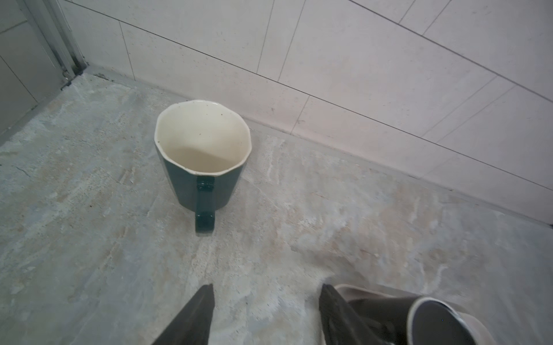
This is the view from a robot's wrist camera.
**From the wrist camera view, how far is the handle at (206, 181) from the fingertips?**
9.9 centimetres

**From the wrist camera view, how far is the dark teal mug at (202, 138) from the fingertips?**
18.0 centimetres

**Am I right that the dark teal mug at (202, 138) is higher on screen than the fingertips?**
yes

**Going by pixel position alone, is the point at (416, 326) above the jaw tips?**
no

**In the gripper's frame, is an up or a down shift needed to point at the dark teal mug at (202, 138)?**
up

